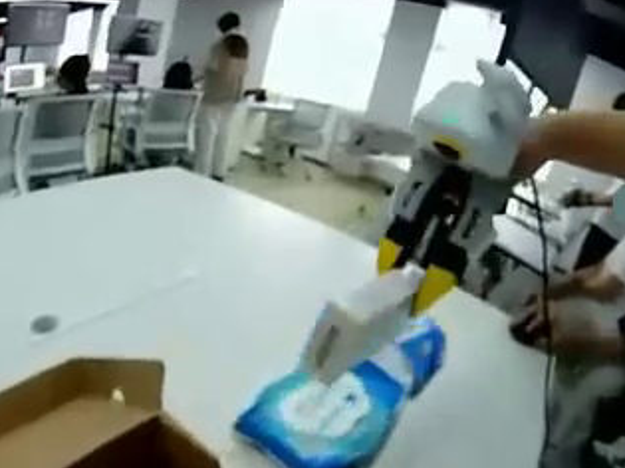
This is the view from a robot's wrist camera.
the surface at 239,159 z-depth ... 467 cm.
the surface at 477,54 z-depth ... 424 cm.
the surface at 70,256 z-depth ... 65 cm.
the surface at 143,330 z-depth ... 50 cm.
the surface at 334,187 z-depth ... 448 cm.
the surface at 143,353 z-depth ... 46 cm.
